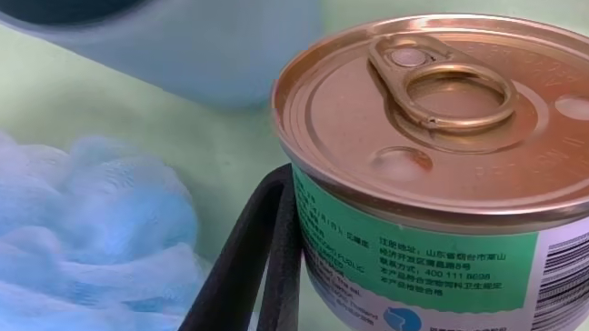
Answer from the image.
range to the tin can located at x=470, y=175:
4 inches
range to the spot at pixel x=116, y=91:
10 inches
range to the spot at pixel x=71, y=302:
6 inches
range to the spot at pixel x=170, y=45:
6 inches
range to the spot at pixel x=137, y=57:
6 inches
